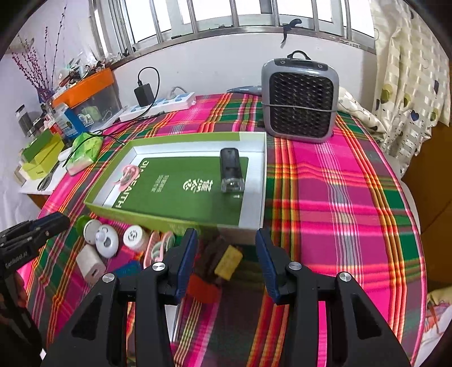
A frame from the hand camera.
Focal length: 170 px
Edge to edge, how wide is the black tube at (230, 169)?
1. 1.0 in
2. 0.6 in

1.

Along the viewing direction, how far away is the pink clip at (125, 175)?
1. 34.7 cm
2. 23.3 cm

2.

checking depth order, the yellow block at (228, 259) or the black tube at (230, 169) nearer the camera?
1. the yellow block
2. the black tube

1.

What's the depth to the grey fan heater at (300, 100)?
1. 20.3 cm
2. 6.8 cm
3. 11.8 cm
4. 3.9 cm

1.

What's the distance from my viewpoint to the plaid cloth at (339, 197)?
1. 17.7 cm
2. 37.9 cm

1.

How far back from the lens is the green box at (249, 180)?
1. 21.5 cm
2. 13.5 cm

1.

